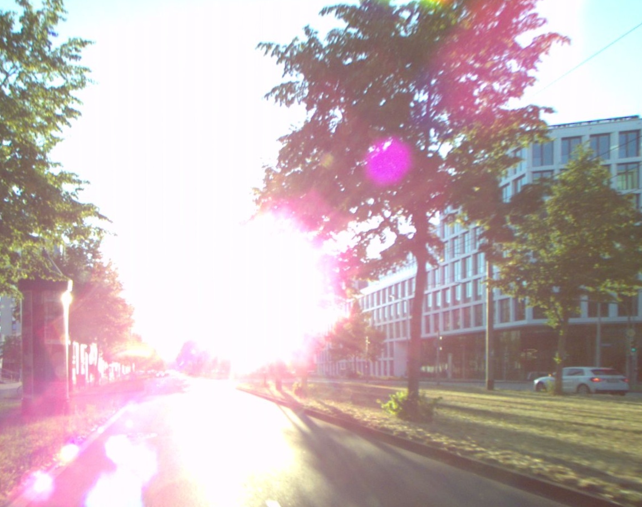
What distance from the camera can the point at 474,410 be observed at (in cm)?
1718

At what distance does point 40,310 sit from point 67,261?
1691 cm

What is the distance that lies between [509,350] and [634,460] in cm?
5842

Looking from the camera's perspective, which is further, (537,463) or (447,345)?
(447,345)

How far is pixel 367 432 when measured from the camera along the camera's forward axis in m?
11.3

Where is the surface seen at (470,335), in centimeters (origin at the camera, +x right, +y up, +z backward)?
(1997, -1228, -8115)

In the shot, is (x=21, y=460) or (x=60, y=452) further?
(x=60, y=452)

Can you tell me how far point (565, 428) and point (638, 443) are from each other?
2302mm

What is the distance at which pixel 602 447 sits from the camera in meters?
10.3

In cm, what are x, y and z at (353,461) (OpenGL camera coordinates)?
(55, -349, -861)

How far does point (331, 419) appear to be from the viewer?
45.4 feet

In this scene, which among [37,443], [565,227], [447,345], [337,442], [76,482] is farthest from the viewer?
[447,345]

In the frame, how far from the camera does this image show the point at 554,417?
1540 cm

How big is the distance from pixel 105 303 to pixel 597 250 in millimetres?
23106

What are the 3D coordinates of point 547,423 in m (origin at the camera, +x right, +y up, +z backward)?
(5.30, -4.26, -13.97)

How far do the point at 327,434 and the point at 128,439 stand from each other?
15.4 ft

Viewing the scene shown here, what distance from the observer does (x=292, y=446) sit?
999cm

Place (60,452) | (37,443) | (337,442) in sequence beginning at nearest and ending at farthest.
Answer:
1. (60,452)
2. (37,443)
3. (337,442)

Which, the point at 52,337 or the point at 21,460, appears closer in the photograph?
the point at 21,460

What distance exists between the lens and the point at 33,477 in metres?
6.11

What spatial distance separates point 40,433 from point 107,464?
333cm

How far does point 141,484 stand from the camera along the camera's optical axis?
20.9 feet

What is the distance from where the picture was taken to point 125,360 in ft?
177
